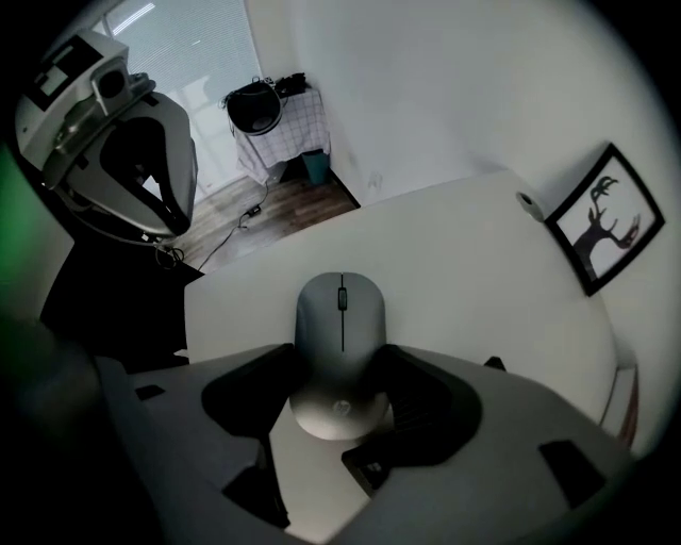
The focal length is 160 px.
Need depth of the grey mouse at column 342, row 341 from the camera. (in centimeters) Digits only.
8.9

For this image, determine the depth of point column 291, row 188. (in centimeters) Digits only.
140.4

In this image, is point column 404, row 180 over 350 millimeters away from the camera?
Yep.

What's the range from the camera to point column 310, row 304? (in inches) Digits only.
4.0

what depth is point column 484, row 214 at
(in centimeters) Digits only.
16.0

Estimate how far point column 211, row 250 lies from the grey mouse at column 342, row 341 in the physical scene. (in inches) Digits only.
64.5

